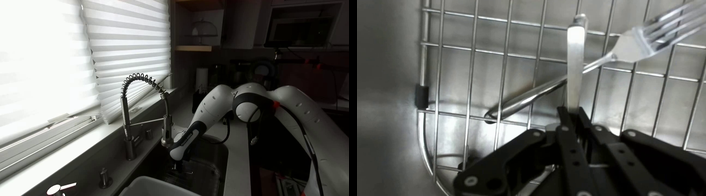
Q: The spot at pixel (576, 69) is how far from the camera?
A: Approx. 13.7 centimeters.
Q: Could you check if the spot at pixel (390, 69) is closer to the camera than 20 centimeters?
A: Yes.
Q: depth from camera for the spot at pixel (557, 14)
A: Approx. 17.7 centimeters.
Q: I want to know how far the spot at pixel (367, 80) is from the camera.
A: Approx. 13.9 centimeters.
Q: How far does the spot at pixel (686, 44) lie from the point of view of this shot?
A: Approx. 16.7 centimeters.
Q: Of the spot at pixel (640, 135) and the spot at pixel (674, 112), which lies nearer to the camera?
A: The spot at pixel (640, 135).
